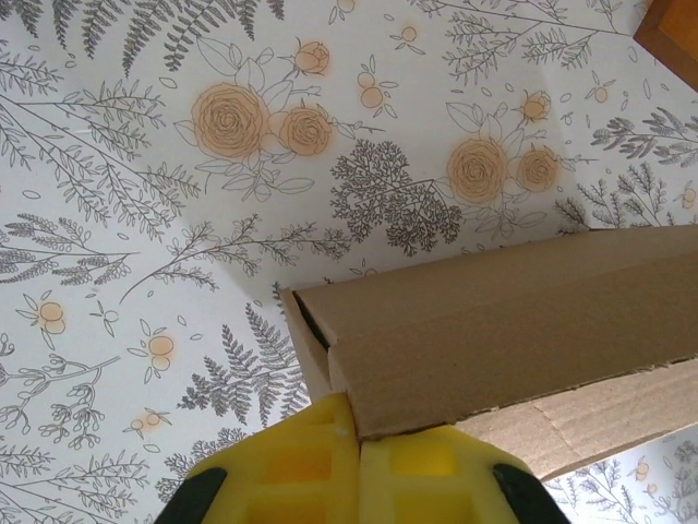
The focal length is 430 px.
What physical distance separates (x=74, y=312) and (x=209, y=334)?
7.1cm

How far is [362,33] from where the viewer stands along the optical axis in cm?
23.7

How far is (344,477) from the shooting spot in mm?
61

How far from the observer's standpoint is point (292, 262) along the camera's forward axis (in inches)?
9.63

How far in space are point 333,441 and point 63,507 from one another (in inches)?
9.91

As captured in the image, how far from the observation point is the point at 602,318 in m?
0.098

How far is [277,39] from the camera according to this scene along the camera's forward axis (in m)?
0.228

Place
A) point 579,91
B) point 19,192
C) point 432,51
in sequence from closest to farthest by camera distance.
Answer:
point 19,192, point 432,51, point 579,91

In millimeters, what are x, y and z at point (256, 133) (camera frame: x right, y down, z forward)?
(-53, -71, 232)

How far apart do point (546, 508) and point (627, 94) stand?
0.304 metres

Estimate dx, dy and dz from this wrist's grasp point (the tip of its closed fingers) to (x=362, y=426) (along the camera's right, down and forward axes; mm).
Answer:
(0, -5, -18)

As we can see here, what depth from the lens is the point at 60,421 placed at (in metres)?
0.230

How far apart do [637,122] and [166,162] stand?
29.4 centimetres

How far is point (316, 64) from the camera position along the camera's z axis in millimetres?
234

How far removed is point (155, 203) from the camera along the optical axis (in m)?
0.226

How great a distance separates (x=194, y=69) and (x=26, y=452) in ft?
0.739

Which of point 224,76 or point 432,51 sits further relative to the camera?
point 432,51

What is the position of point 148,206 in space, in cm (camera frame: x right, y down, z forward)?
(-10.9, -3.0, 22.6)

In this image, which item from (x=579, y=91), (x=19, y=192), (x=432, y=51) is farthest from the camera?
(x=579, y=91)

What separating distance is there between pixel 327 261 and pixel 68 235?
13.8 centimetres

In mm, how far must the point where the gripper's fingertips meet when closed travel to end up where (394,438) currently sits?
23

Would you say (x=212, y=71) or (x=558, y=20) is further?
(x=558, y=20)

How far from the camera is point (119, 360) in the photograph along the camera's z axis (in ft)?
0.762

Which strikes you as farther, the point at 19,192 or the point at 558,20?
the point at 558,20

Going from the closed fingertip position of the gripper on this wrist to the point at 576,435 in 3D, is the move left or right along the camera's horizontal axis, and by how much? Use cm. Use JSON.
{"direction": "right", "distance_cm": 5.8}

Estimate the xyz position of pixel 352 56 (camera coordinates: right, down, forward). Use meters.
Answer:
(0.000, -0.116, 0.237)

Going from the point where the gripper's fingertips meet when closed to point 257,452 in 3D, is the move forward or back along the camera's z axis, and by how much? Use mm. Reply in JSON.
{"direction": "back", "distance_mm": 25}
